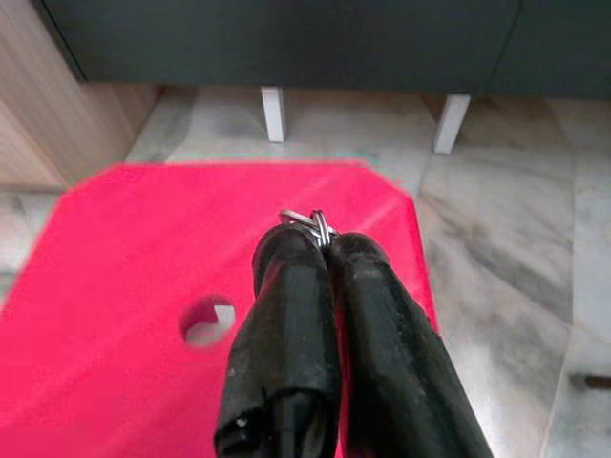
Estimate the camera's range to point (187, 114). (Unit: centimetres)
103.8 centimetres
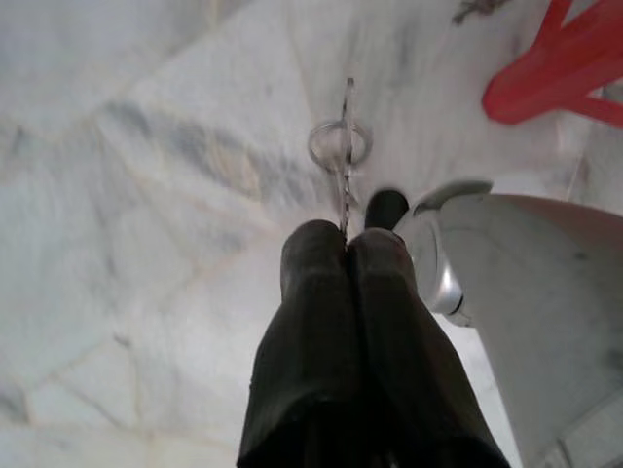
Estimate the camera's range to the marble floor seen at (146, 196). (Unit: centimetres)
65.4 centimetres
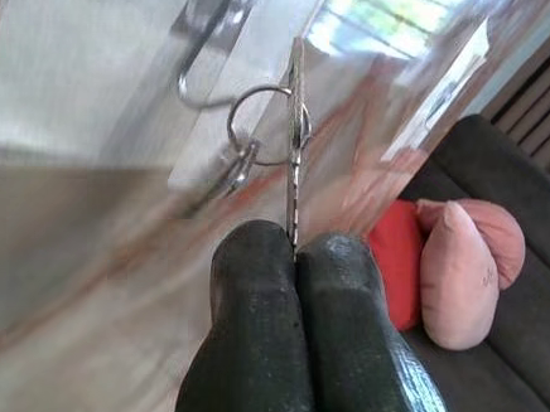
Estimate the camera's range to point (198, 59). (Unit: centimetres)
12.0 centimetres
